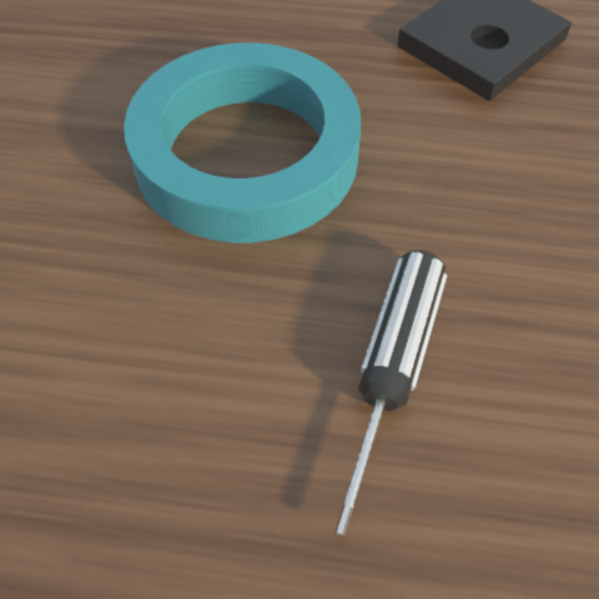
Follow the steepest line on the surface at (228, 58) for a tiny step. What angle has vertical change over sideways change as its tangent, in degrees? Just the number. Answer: 0
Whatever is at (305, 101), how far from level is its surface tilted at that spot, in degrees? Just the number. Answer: 90
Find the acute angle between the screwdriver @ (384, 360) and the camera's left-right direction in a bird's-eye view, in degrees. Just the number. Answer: 71
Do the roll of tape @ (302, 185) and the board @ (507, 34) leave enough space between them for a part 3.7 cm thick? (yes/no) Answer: yes
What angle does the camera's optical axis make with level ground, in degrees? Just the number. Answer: 57
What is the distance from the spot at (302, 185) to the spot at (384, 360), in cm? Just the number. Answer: 9.0
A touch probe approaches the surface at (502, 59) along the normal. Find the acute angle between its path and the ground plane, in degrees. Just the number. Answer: 90
